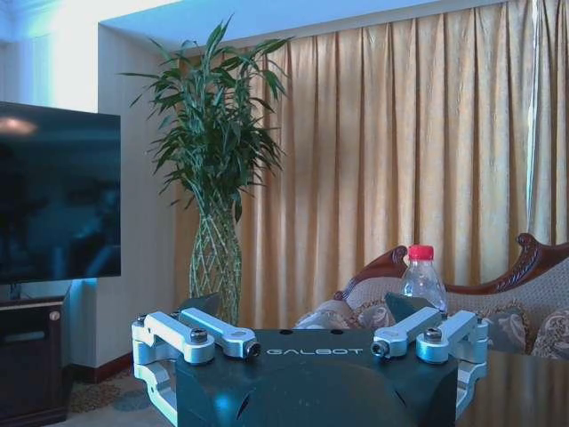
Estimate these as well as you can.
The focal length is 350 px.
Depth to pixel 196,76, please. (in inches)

Estimated at 76.0 inches.

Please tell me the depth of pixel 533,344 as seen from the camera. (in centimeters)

Estimated at 139.0 centimeters.

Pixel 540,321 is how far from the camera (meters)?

Close to 1.461 meters.

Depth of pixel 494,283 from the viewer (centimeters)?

166.0 centimeters.

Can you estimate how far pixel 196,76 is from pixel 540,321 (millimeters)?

2041 millimeters or so.

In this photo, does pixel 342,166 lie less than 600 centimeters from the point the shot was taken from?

Yes.

